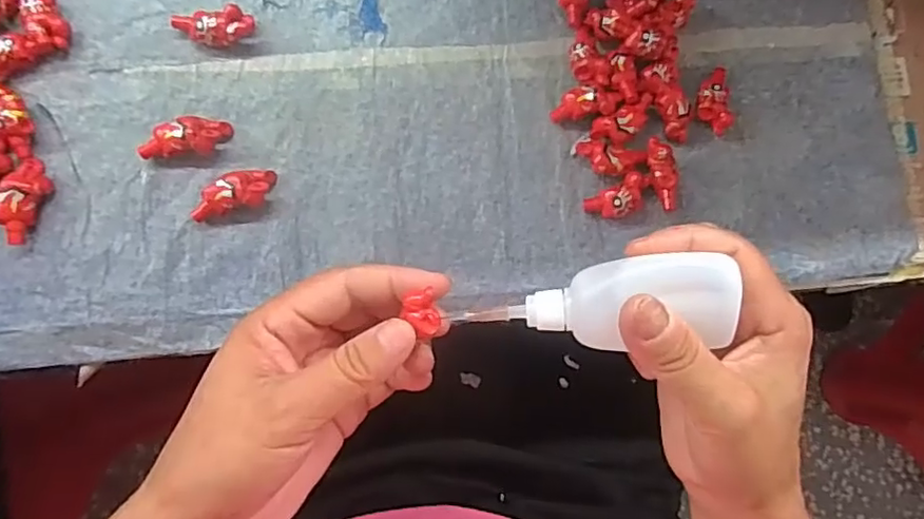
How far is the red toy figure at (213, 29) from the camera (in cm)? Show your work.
Edge pixels: (174, 29), (252, 14)
Real size ≈ 4.1 cm
Apparent size = √((252 − 174)² + (29 − 14)²) = 79 px
Focal length ≈ 630 px
Distance from the camera = focal length × real size ÷ apparent size = 630 × 4.1 ÷ 79 = 32.7 cm
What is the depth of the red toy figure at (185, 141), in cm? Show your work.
Edge pixels: (138, 146), (232, 138)
Real size ≈ 4.7 cm
Apparent size = √((232 − 138)² + (146 − 138)²) = 94 px
Distance from the camera = focal length × real size ÷ apparent size = 630 × 4.7 ÷ 94 = 31.5 cm
